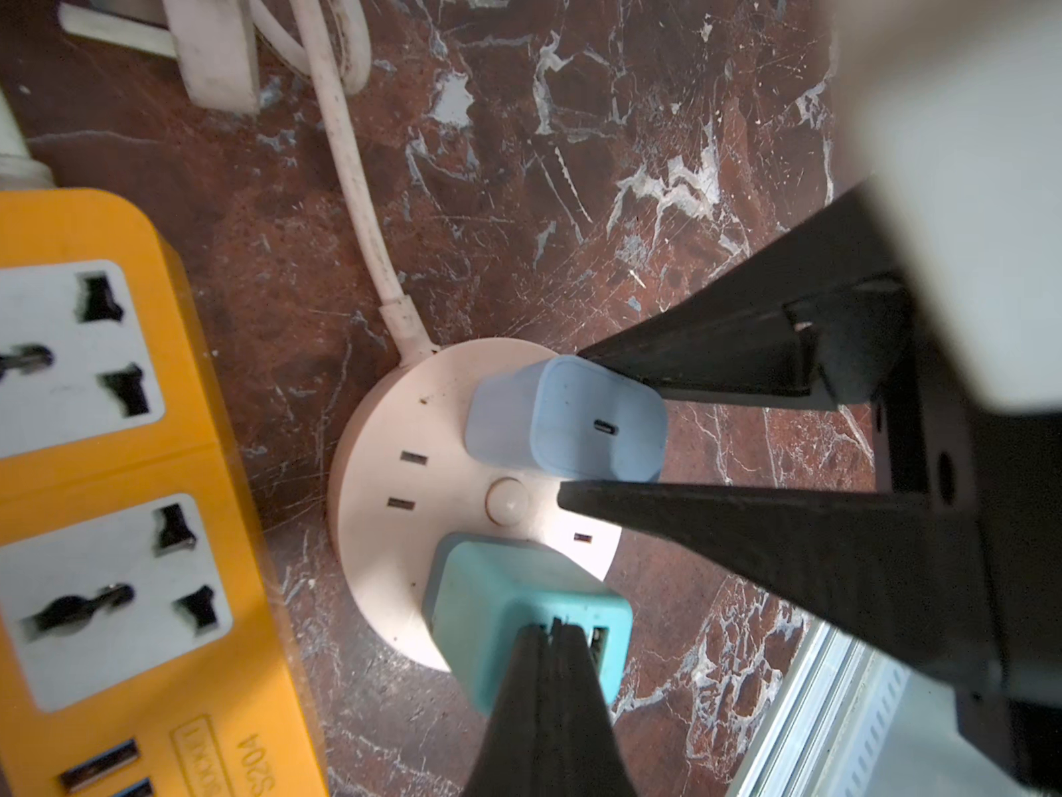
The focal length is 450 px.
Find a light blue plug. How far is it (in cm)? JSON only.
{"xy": [564, 419], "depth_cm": 10.7}
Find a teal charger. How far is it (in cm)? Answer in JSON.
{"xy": [502, 585], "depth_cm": 9.9}
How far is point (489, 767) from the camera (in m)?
0.061
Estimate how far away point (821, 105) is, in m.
0.292
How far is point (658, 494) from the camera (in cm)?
9.2
